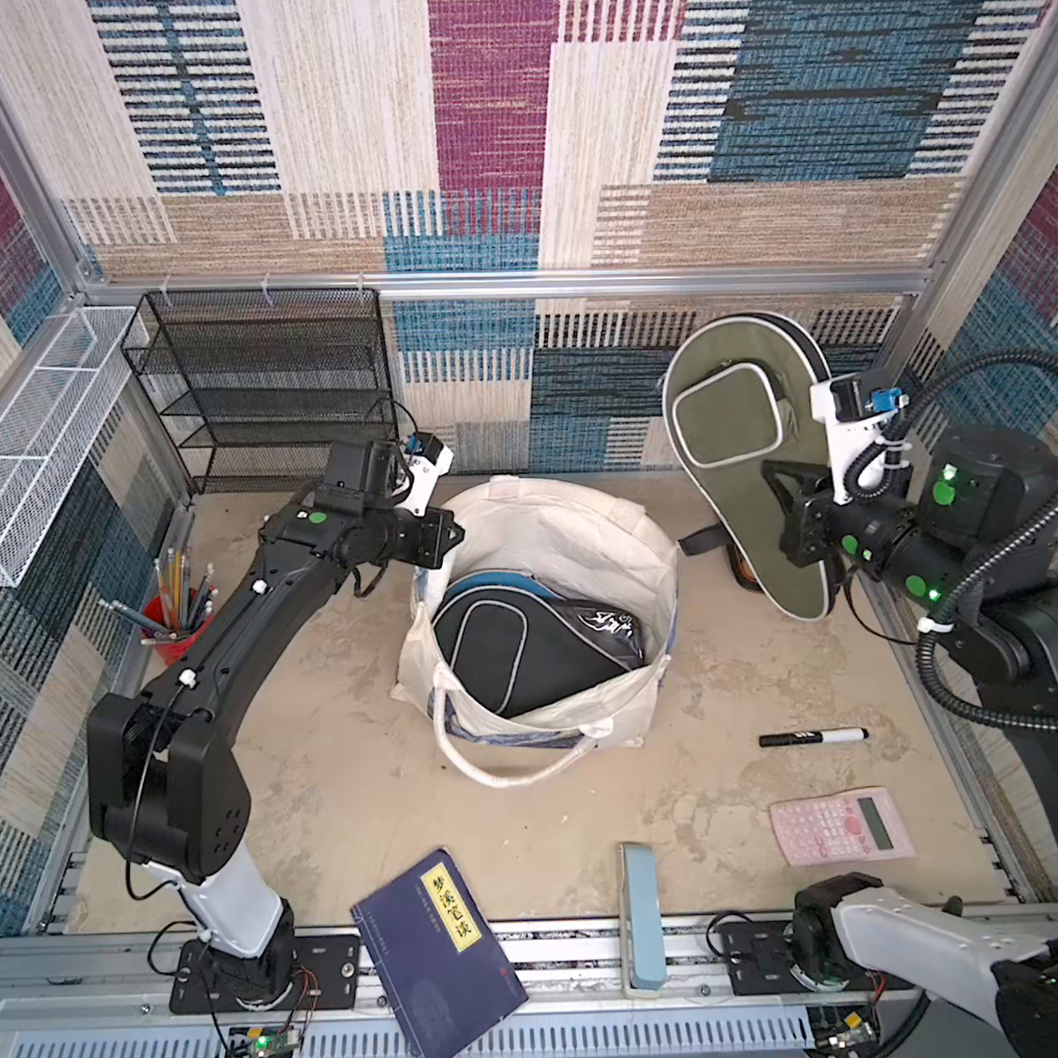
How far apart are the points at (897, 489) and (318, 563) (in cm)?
46.7
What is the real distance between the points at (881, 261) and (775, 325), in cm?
58.0
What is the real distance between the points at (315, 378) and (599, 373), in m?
0.47
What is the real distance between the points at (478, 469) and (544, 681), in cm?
51.6
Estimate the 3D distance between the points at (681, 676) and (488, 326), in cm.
59.6
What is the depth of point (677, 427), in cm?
67.8
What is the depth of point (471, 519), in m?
0.86
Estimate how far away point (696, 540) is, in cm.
71.0
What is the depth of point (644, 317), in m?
1.03
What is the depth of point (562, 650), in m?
0.87
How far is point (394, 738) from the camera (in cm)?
92.5
